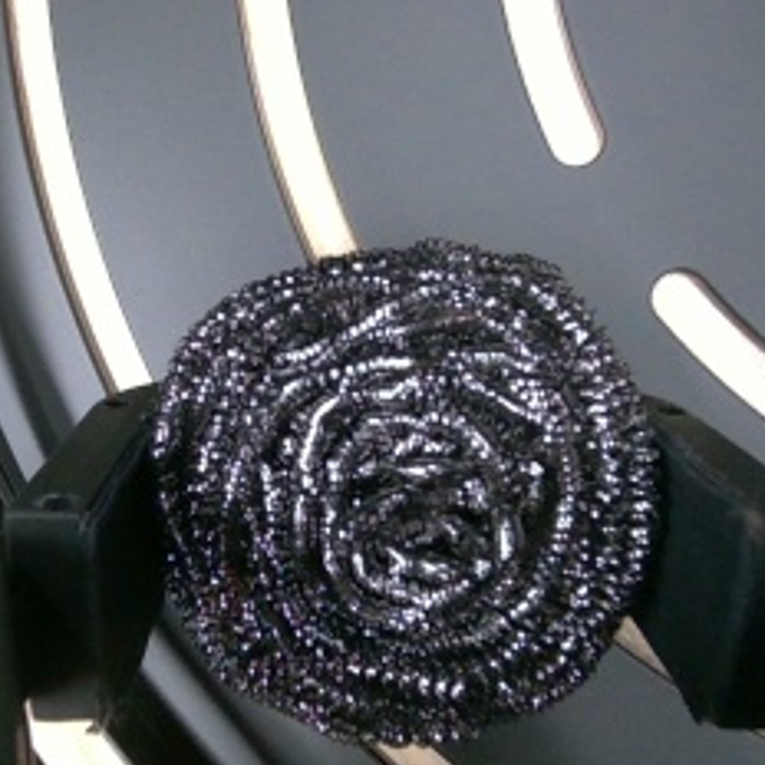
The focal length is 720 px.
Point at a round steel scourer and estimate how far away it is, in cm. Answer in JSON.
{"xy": [403, 440], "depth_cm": 6.1}
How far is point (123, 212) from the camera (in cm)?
12.2
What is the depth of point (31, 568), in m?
0.06
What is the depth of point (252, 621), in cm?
6.7
